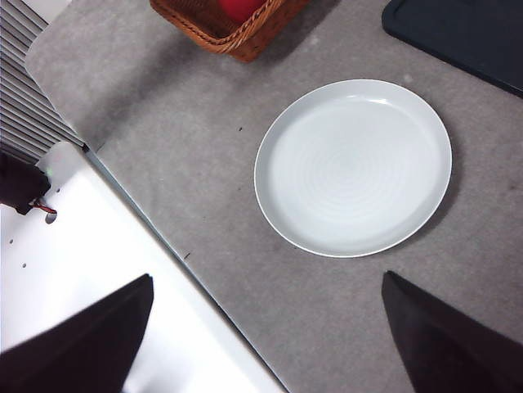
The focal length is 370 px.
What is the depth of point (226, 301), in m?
0.367
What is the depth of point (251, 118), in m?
0.437
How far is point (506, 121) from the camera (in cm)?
33.1
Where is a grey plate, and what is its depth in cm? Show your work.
Position in the image: (353, 168)
Opposite edges: (259, 206), (446, 131)
Span in pixels = √((446 - 259)² + (206 - 131)²) = 201 px
Physical span ≈ 18.6 cm
Depth = focal length · physical span / span in pixels = 370 · 18.6 / 201 = 34.2 cm
